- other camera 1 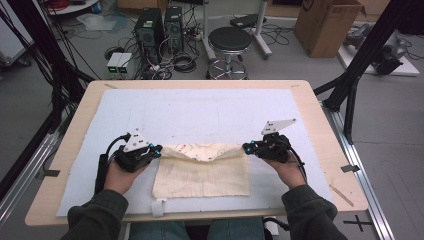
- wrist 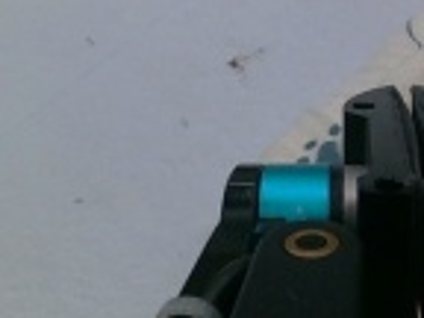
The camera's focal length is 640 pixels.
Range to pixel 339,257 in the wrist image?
Maybe 7.0 centimeters.
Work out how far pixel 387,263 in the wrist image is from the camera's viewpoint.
Looks like 7.9 centimeters.
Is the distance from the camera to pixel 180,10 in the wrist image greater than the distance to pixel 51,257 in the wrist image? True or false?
true
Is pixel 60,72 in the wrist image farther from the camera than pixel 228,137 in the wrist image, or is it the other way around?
Pixel 60,72 in the wrist image, I'd say.
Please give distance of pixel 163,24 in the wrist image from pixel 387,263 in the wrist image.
Around 17.3 centimeters.
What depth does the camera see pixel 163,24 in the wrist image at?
23.6 centimeters, roughly.
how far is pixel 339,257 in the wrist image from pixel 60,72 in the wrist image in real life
18.4 centimeters
